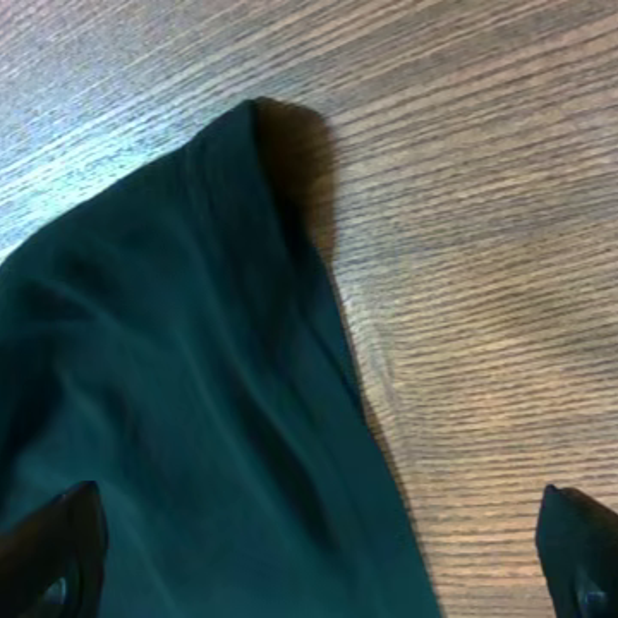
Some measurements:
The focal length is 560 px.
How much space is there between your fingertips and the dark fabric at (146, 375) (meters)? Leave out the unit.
0.117

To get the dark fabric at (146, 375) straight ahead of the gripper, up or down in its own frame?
down

